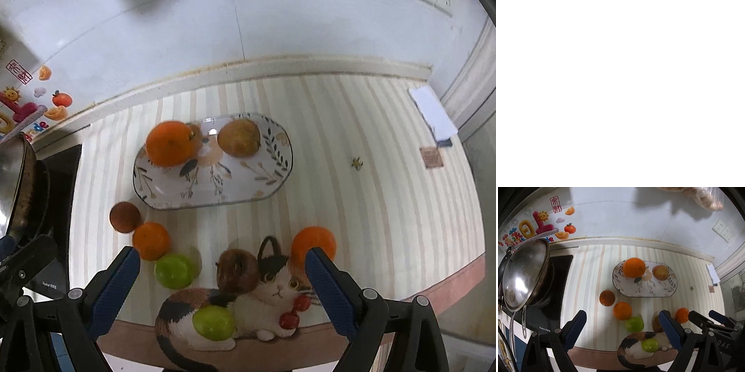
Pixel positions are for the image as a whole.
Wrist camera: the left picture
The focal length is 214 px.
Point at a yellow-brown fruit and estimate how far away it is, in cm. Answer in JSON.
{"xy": [239, 137], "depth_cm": 31.0}
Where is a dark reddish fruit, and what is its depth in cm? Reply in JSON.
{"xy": [124, 216], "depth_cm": 32.8}
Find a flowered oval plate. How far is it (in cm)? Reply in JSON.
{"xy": [243, 182], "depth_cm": 34.4}
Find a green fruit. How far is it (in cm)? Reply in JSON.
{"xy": [174, 271], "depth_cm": 28.3}
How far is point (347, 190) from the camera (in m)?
0.311
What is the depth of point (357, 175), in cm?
31.4
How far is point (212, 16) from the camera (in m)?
0.278
